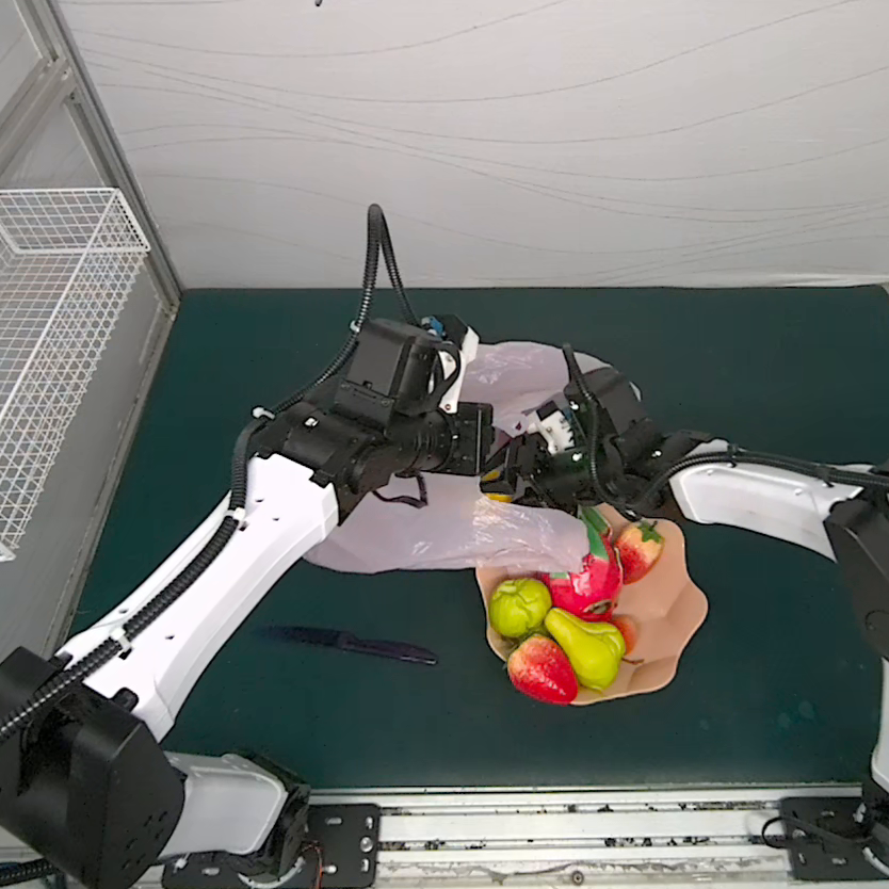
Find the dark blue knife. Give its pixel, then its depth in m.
(408, 652), 0.872 m
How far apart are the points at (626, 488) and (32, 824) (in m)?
0.499
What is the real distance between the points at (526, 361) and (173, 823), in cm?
64.5
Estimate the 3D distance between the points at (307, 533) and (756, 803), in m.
0.568
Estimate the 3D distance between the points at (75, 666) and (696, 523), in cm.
47.4
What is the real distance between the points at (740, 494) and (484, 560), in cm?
32.1
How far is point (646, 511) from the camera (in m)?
0.708
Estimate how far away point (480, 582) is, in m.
0.864
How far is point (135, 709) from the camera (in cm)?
41.2
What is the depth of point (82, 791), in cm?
40.1
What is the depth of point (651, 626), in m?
0.873
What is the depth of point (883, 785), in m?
0.660
